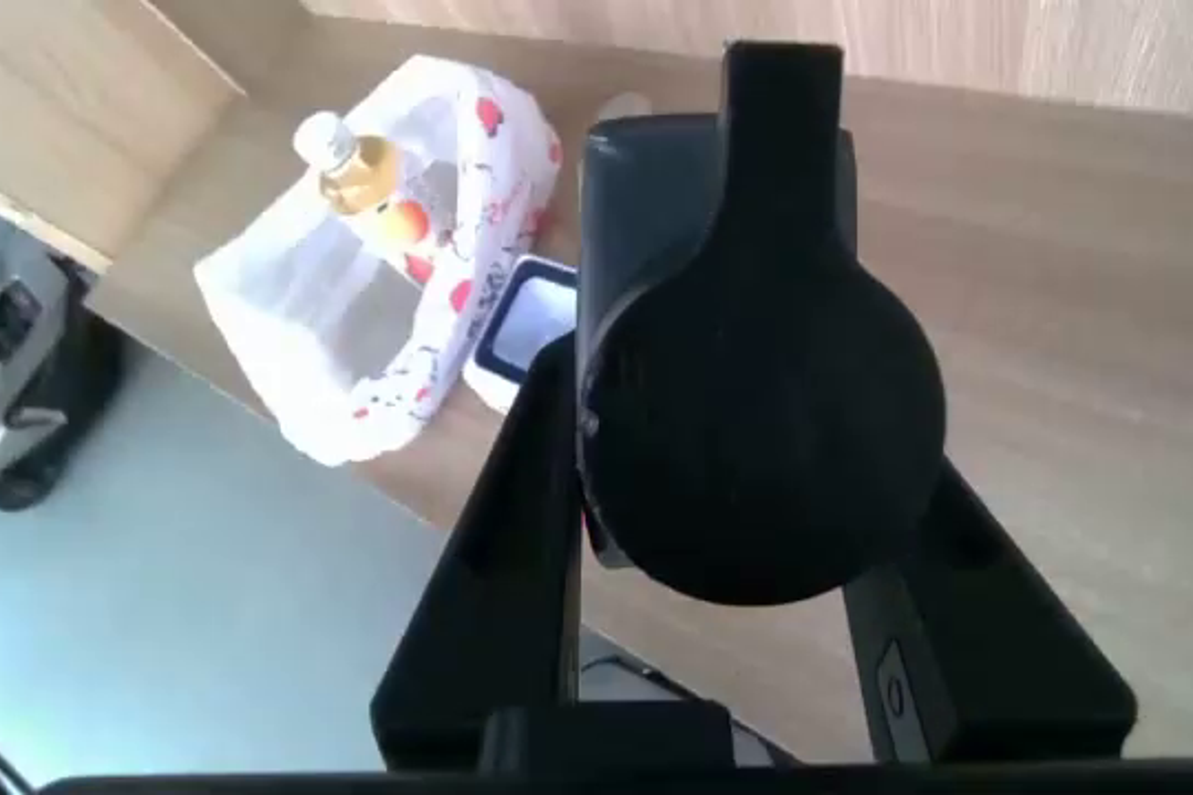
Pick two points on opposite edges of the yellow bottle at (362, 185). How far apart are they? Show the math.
Physical size ≈ 6.6 cm
Edge pixels: (335, 211), (399, 151)
Size in pixels = √((399 − 335)² + (211 − 151)²) = 88 px
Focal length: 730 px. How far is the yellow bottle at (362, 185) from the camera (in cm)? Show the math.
Depth = focal length × physical size ÷ size in pixels = 730 × 6.6 ÷ 88 = 54.8 cm
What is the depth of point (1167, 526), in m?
0.378
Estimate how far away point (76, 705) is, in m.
1.557
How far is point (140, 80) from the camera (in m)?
0.838
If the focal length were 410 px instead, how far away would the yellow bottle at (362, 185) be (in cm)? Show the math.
Depth = focal length × physical size ÷ size in pixels = 410 × 6.6 ÷ 88 = 30.8 cm
